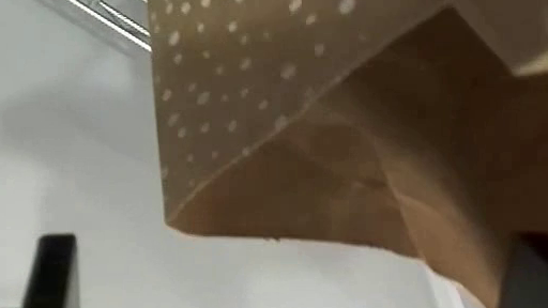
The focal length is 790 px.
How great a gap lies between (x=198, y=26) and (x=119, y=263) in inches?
14.40

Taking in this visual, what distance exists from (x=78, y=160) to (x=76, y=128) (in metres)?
0.038

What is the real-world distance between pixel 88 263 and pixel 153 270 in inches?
2.44

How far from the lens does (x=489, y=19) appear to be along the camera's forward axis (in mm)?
168

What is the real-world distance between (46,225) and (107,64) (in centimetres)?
23.8

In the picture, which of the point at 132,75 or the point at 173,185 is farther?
the point at 132,75

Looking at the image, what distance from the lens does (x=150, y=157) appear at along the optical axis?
2.337ft

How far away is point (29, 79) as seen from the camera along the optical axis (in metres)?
0.670

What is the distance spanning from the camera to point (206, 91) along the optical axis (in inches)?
9.87

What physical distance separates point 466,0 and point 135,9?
2.378 ft

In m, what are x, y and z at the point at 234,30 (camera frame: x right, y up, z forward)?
(-0.013, 0.040, 0.255)

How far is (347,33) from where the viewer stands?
220 millimetres

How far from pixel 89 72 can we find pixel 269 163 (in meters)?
0.522

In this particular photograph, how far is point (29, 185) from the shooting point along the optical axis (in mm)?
588

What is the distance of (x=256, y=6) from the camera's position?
0.254 meters

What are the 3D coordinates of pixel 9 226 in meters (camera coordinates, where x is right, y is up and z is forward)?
(-0.192, -0.052, 0.548)

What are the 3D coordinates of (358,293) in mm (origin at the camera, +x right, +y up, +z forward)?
(82, -140, 803)

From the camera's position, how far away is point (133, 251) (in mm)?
619

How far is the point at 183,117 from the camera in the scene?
253mm
